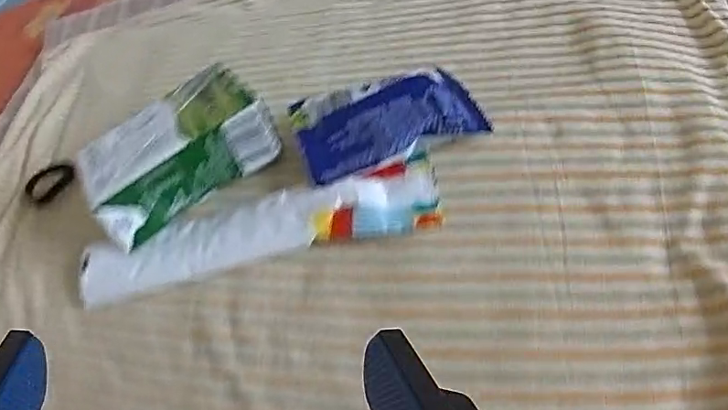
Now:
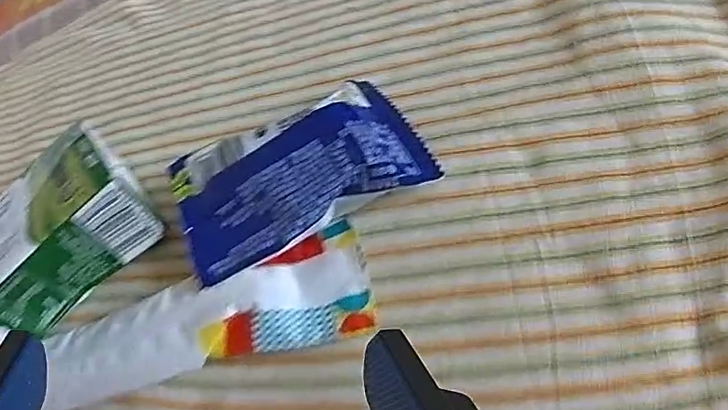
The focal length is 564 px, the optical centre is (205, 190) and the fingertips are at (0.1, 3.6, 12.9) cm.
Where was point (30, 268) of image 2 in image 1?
[178, 160]
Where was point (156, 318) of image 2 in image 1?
[276, 208]
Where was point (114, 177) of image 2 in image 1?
[256, 100]
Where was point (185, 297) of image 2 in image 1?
[300, 194]
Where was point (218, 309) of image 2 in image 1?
[328, 202]
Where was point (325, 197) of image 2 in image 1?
[412, 133]
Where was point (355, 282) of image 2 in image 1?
[429, 193]
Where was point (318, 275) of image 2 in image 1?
[401, 188]
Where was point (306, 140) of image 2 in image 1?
[400, 95]
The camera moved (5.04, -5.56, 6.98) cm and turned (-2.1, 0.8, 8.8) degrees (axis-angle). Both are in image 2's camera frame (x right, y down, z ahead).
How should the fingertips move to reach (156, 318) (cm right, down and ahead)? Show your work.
In image 1: (276, 208)
Lens distortion: small
With the camera's turn undone = (276, 208) rotated by (2.1, -0.8, -8.8) degrees = (268, 177)
Parallax in y = 177 - 318 = -141 px
Pixels from centre = 177 - 190 = -13 px
Depth = (focal length * move down - pixels from centre * move ahead) / parallax = (564 * (-5.56) - (-13) * 6.98) / (-141) = (-3135.84 - (-90.74)) / (-141) = -3045.1 / (-141) = 21.6 cm
Right of the camera = (x - centre x) * depth / focal length = (156 - 205) * 21.6 / 564 = -1.9 cm
Down from the camera = (y - centre y) * depth / focal length = (318 - 190) * 21.6 / 564 = 4.9 cm
Offset = (right, down, depth) - fingertips = (-1.9, 4.9, 21.6) - (0.1, 3.6, 12.9) = (-2.0, 1.3, 8.7) cm
Would closing now pinch that exact spot? no
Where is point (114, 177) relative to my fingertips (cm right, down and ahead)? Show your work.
In image 1: (256, 100)
Lens distortion: small
With the camera's turn undone = (256, 100) rotated by (2.1, -0.8, -8.8) degrees = (232, 73)
Parallax in x = 232 - 114 = 118 px
Pixels from centre = 232 - 205 = 27 px
Depth = (focal length * move right - pixels from centre * move ahead) / parallax = (564 * 5.04 - 27 * 6.98) / 118 = (2842.56 - 188.46) / 118 = 2654.1 / 118 = 22.5 cm
Right of the camera = (x - centre x) * depth / focal length = (114 - 205) * 22.5 / 564 = -3.6 cm
Down from the camera = (y - centre y) * depth / focal length = (177 - 190) * 22.5 / 564 = -0.5 cm
Offset = (right, down, depth) - fingertips = (-3.6, -0.5, 22.5) - (0.1, 3.6, 12.9) = (-3.7, -4.1, 9.6) cm
Would closing now pinch that exact spot? no
